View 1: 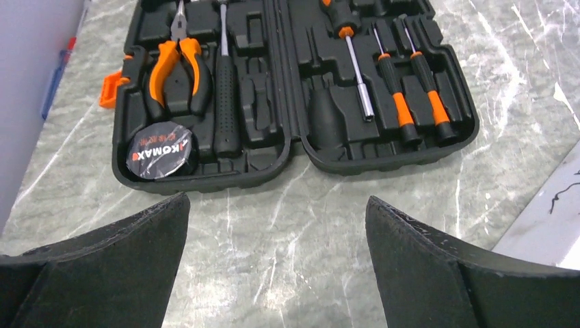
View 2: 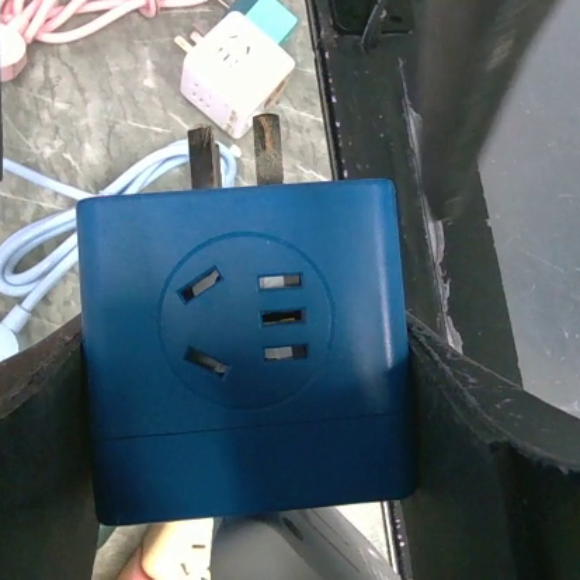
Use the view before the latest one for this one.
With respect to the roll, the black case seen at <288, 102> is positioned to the right in the frame.
